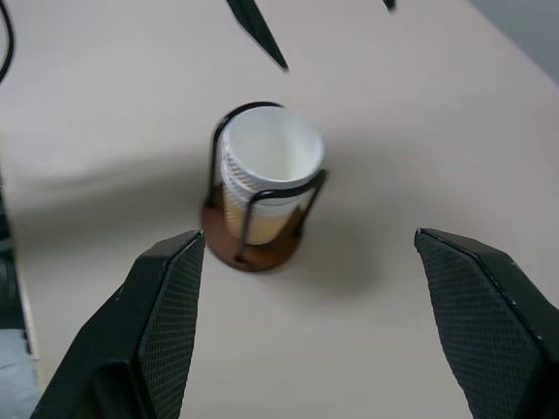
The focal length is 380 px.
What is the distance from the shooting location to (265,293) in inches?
14.49

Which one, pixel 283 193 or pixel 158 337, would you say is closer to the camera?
pixel 158 337

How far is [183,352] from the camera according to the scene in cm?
8.0

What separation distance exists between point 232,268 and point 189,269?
0.957ft

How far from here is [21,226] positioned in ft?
1.169

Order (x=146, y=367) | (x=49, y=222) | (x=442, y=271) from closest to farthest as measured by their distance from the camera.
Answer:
(x=146, y=367) → (x=442, y=271) → (x=49, y=222)

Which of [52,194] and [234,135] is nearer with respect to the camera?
[234,135]

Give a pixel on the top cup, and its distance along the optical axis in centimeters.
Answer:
(270, 159), 29.0 centimeters

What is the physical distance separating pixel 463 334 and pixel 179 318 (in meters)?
0.058

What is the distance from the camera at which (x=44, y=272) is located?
34.1cm

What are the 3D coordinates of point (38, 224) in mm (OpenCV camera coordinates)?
(-231, 15, 360)

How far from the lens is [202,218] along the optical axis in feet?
1.268

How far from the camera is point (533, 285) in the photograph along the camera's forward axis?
71 millimetres

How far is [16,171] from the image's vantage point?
1.253ft

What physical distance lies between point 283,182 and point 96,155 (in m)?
0.246

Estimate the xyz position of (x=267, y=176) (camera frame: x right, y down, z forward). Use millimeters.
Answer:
(-9, -24, 285)

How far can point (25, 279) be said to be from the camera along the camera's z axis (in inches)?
13.22
